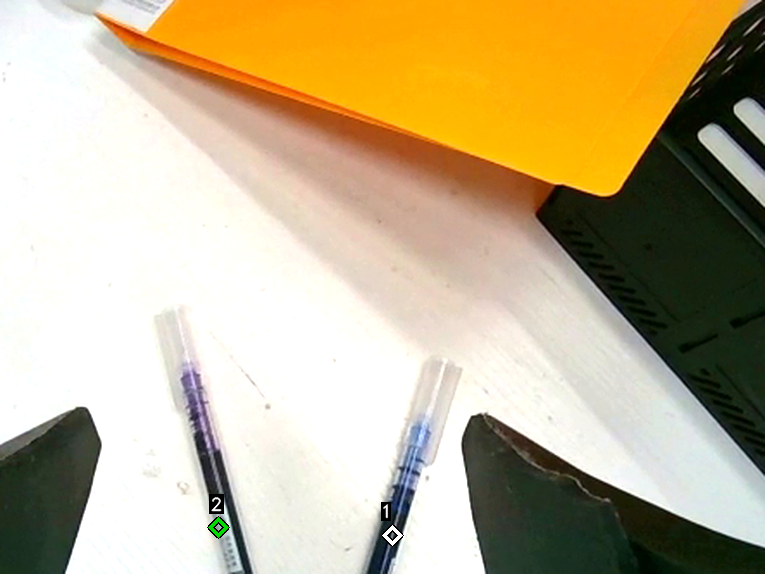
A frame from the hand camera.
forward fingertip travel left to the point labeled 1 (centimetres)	3.2
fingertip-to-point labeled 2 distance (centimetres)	13.4
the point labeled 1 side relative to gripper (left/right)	right
